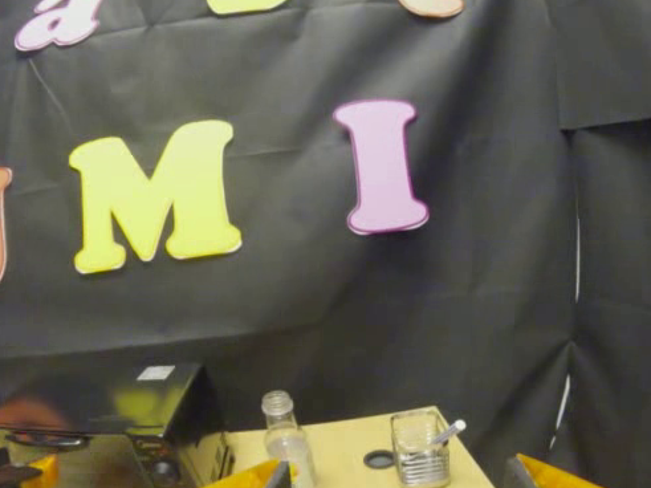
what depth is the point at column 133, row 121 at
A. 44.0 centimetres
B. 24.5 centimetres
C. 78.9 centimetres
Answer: C. 78.9 centimetres
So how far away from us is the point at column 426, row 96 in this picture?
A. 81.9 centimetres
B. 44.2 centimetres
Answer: A. 81.9 centimetres
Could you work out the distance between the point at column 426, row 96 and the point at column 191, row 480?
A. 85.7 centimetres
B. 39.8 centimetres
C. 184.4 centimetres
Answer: A. 85.7 centimetres
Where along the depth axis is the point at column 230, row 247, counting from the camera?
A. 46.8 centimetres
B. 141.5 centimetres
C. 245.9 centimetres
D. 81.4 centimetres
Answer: D. 81.4 centimetres
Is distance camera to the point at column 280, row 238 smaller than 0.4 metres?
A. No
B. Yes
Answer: A. No
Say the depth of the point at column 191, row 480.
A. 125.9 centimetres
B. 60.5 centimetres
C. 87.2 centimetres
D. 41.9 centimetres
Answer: D. 41.9 centimetres
